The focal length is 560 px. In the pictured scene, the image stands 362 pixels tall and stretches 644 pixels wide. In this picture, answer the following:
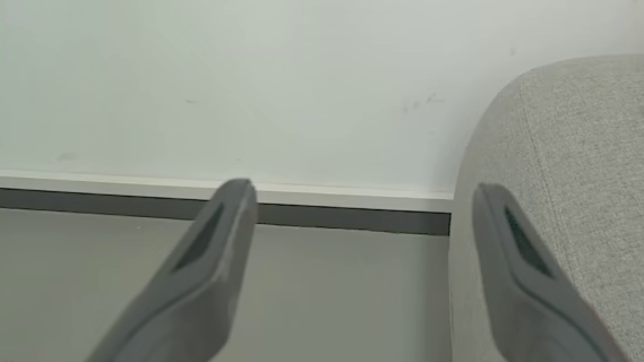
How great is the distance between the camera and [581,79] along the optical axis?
1.333 feet

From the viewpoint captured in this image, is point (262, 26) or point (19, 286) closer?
point (262, 26)

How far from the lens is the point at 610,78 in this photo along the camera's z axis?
392 millimetres

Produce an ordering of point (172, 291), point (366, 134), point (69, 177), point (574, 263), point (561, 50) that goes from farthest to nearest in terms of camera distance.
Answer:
point (69, 177), point (366, 134), point (561, 50), point (574, 263), point (172, 291)

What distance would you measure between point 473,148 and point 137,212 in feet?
1.797

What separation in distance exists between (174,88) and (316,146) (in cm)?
19.2

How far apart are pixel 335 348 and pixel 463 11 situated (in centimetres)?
40.7

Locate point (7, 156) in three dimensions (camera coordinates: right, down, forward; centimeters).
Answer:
(-45.2, -3.5, 81.7)

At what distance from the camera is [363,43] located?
62.2cm

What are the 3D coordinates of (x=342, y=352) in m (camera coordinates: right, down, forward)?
(0.023, 0.197, 0.633)

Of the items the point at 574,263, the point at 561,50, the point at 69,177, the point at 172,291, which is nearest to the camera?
the point at 172,291

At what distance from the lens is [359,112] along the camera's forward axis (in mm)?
678

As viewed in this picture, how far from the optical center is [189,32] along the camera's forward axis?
65.2 cm

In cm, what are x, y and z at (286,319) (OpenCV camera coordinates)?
(-4.3, 16.9, 67.5)

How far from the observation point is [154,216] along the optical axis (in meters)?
0.832

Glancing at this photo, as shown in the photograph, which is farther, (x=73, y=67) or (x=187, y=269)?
(x=73, y=67)

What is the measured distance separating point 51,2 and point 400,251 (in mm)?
532

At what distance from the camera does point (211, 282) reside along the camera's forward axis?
8.4 centimetres

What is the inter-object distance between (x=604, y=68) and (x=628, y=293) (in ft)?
0.774

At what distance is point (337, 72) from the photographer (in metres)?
0.651

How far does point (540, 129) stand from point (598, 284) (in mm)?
150

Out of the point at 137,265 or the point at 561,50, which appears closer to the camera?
the point at 561,50

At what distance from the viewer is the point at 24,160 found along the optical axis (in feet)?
2.680
